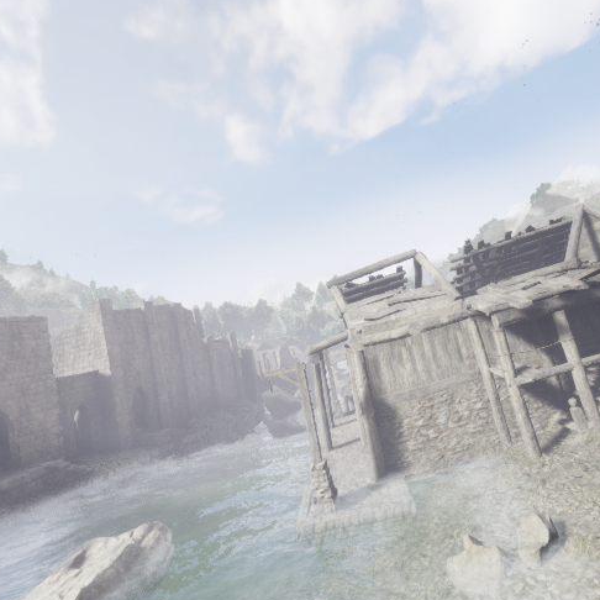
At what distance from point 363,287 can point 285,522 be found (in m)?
11.9

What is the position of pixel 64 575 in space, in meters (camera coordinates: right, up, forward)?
(-6.63, -7.87, 12.16)

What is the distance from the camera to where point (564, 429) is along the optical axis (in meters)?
14.2

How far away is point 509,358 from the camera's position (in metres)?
13.3

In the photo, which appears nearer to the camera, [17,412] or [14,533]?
[14,533]

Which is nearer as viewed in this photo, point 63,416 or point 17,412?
point 17,412

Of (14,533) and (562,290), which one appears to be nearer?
(562,290)

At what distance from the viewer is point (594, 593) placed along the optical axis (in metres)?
6.72

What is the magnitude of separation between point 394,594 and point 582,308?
42.7 feet

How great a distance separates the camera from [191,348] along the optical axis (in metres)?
45.8

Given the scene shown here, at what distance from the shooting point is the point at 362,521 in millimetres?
12989

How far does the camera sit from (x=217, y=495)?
70.4 feet

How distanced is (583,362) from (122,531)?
67.4 ft

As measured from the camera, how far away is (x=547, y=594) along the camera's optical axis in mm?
7129

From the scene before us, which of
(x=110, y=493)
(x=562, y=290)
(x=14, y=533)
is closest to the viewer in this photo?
(x=562, y=290)

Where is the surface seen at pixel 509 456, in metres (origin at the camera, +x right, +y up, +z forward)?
(7.82, -5.82, 14.17)

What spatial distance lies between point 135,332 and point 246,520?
26.0 m

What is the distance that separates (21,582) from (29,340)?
1749 cm

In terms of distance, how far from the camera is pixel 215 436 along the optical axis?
126ft

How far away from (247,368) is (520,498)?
48352 mm

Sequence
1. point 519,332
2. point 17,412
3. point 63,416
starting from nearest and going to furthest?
1. point 519,332
2. point 17,412
3. point 63,416

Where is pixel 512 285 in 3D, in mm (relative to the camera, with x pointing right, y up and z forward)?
(8901, 579, 15672)

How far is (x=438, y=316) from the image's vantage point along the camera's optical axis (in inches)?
627
